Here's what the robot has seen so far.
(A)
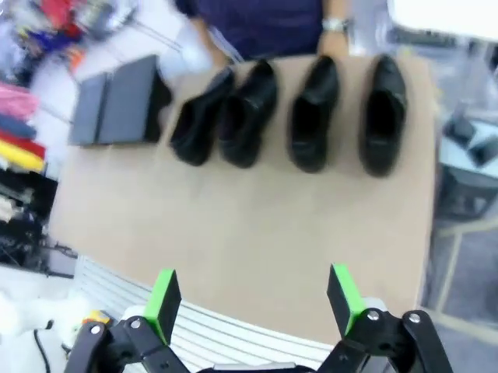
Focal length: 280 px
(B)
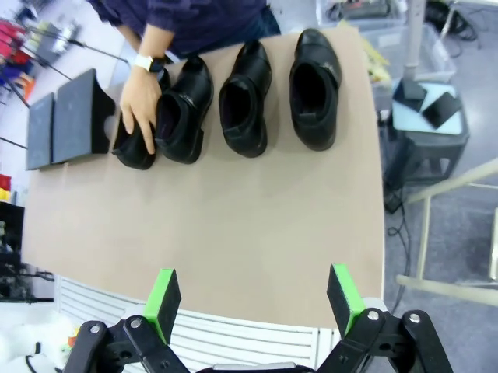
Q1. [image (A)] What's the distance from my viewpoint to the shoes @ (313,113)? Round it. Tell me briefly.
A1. 49 centimetres, roughly.

